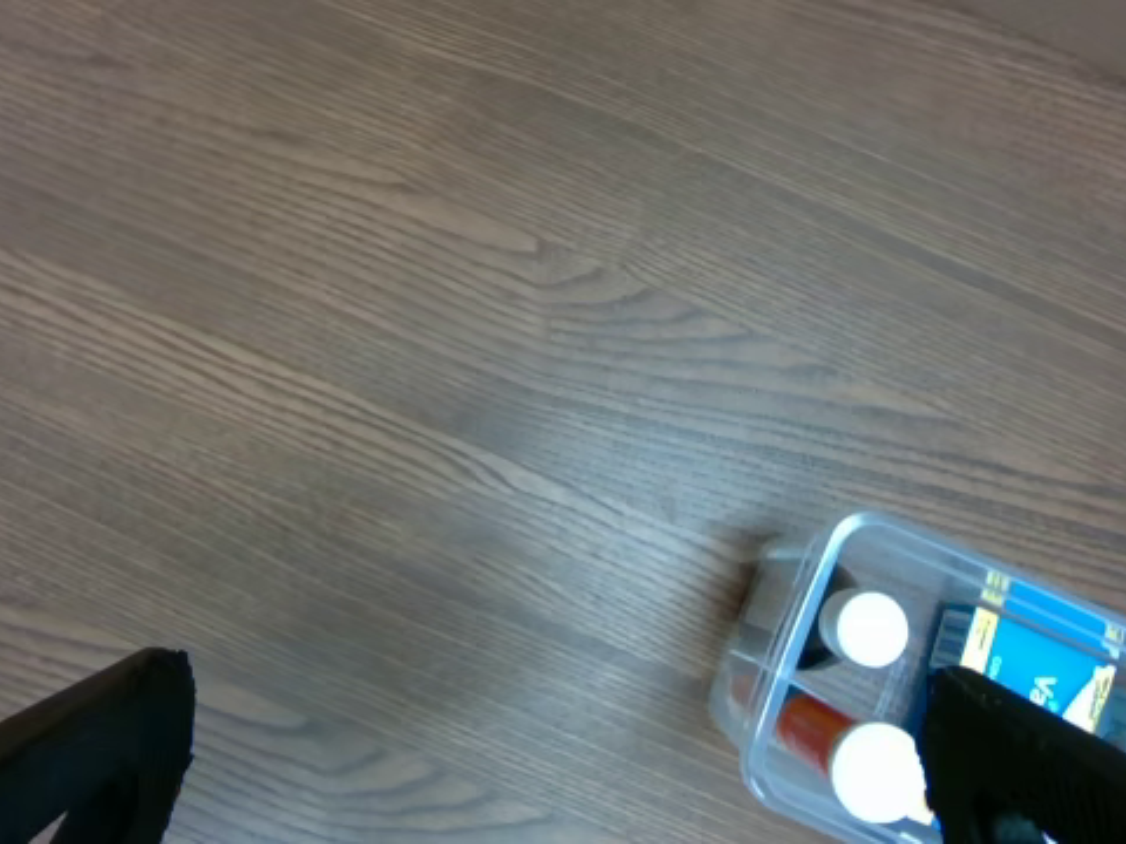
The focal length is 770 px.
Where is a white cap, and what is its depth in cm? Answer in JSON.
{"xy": [866, 629], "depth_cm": 30.4}
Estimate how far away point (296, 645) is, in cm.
39.3
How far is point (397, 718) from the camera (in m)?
0.393
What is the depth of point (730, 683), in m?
0.399
